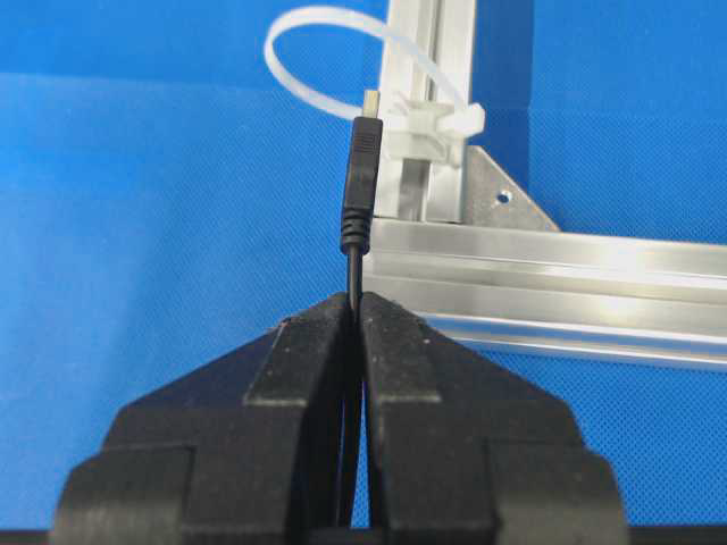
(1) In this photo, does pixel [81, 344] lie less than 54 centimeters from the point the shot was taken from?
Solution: Yes
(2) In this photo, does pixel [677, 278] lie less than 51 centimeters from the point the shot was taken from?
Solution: Yes
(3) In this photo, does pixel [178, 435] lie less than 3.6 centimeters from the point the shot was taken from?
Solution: No
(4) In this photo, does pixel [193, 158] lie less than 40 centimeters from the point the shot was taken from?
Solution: Yes
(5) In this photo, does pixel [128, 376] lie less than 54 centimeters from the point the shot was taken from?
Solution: Yes
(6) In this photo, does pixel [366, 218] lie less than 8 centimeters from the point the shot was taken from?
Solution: No
